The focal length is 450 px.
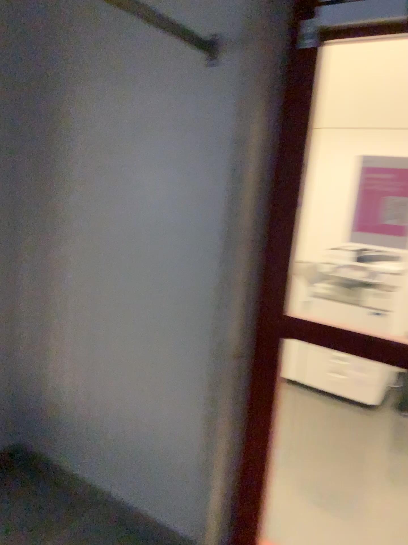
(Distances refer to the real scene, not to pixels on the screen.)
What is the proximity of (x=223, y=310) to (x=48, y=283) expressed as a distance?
96cm

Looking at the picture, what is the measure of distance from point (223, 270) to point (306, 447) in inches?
67.9

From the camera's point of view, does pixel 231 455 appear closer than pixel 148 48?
No

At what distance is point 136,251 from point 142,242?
0.05 m

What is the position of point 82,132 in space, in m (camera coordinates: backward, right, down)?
(-1.96, -0.52, -0.58)

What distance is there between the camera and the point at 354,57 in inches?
154

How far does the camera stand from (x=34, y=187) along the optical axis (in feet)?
7.08

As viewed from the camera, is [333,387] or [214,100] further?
[333,387]

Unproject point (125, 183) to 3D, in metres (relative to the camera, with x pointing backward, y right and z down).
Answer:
(-1.87, -0.32, -0.34)

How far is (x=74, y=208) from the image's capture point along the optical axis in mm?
2035

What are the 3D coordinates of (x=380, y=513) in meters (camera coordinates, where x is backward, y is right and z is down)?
(-2.29, 0.90, 1.25)

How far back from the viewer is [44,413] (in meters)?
2.29

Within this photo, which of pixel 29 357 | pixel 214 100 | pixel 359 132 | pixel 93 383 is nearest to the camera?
pixel 214 100

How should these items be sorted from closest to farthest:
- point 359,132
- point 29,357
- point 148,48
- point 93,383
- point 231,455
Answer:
1. point 148,48
2. point 231,455
3. point 93,383
4. point 29,357
5. point 359,132

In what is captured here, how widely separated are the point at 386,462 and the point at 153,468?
1.60 meters

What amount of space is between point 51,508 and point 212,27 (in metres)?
2.16

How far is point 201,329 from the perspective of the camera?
173 cm

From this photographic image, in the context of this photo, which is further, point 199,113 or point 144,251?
point 144,251

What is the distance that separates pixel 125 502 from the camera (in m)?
2.05

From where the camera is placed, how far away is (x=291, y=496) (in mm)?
2350

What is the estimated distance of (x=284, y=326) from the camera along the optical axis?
65.6 inches

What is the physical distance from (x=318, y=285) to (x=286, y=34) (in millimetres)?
2326

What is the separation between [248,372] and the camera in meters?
1.76
